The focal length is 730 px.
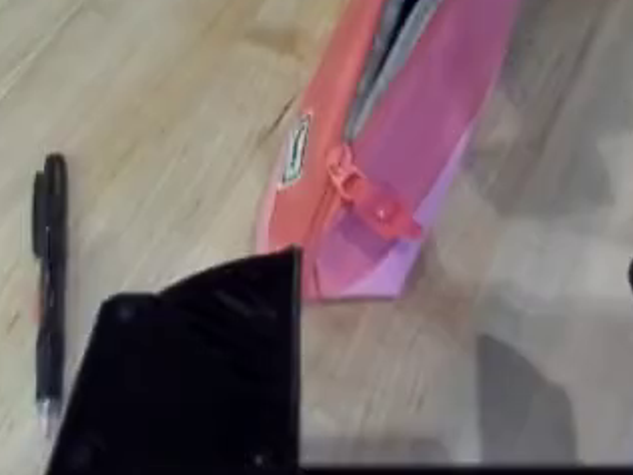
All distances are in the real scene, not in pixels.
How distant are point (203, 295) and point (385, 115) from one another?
0.609ft

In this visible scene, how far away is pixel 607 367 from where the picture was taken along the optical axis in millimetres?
364

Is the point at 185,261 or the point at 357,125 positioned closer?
the point at 357,125

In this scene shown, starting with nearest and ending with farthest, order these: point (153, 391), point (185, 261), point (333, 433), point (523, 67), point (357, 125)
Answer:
point (153, 391), point (357, 125), point (333, 433), point (185, 261), point (523, 67)

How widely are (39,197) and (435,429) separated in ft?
0.741

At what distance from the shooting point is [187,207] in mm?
377

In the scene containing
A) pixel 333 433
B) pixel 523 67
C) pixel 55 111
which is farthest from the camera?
pixel 523 67

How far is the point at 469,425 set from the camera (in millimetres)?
349

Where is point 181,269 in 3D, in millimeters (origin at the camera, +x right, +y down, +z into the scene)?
(-68, 16, 366)

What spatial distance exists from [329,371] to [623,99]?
0.233 meters

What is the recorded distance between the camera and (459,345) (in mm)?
363

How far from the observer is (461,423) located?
350 millimetres

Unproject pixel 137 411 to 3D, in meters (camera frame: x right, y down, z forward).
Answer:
(-0.027, 0.026, 0.111)

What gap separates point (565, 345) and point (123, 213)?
0.233 meters

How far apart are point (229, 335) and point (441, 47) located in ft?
0.779

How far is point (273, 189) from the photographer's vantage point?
36.1 cm

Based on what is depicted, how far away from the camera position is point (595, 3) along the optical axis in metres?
0.443

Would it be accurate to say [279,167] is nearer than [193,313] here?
No

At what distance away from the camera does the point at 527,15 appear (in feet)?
1.433

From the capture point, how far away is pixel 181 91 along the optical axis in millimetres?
402

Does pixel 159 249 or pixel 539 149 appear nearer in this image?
pixel 159 249

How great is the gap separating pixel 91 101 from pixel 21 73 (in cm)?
4.4

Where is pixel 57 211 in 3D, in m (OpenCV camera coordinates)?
(-0.131, -0.013, 0.366)
